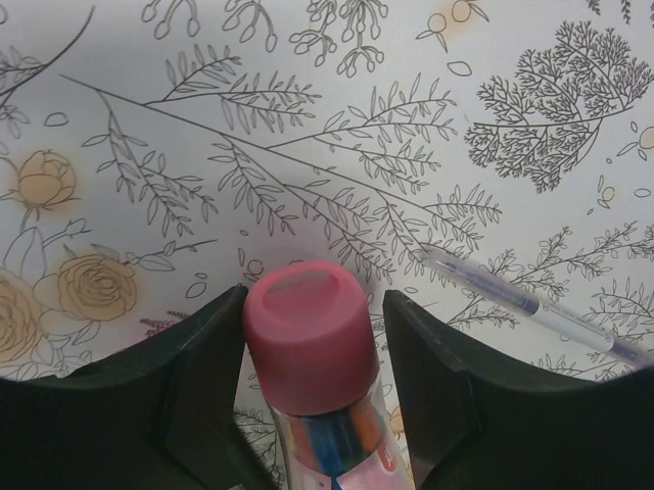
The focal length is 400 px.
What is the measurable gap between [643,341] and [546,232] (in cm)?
8.9

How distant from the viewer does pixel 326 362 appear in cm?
12.2

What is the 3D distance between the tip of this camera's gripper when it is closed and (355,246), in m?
0.024

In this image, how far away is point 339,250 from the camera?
0.501 ft

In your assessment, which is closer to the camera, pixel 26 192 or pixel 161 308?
pixel 26 192

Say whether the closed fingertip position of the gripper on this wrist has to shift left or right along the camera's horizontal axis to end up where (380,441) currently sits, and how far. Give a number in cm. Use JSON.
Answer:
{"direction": "right", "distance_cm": 2.3}

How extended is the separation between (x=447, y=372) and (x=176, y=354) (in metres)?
0.055

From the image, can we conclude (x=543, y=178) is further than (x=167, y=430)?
Yes

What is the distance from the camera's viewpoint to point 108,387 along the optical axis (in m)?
0.057

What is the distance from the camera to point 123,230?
0.450 ft

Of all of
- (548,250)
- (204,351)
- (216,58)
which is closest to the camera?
(204,351)

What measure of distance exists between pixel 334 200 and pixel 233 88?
0.166 feet

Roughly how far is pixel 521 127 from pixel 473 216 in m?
0.037

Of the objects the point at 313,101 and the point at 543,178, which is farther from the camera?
the point at 543,178

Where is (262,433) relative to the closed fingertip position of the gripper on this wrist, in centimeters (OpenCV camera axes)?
(-2.4, 6.3, 2.6)

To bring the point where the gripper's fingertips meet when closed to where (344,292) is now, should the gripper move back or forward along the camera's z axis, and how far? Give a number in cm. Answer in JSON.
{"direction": "back", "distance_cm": 1.9}

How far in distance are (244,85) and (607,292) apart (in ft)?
0.588

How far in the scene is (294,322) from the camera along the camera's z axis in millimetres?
123

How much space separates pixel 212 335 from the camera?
10.2 centimetres

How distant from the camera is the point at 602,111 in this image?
0.151m

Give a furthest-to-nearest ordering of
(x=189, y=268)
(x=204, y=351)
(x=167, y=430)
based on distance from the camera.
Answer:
1. (x=189, y=268)
2. (x=204, y=351)
3. (x=167, y=430)

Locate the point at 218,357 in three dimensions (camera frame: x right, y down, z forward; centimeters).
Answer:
(-2.7, 2.9, 10.8)

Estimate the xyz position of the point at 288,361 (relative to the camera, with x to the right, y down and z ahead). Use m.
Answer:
(-0.009, 0.034, 0.121)

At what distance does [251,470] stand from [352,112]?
0.146 metres

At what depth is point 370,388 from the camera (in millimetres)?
134

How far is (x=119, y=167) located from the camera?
131 mm

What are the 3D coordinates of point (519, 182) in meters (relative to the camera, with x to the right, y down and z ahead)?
(0.078, -0.026, 0.155)
